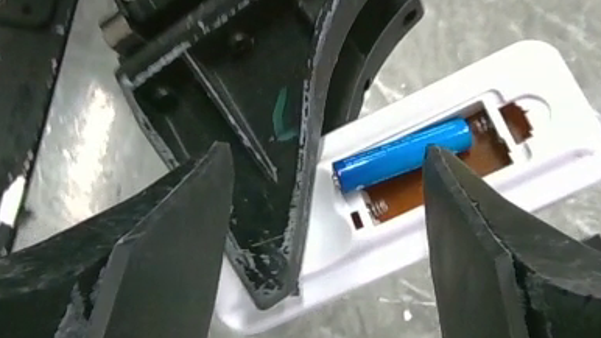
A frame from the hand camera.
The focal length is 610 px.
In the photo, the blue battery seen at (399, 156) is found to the right of the gripper.
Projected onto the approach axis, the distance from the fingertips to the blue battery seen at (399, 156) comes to 0.021 m.
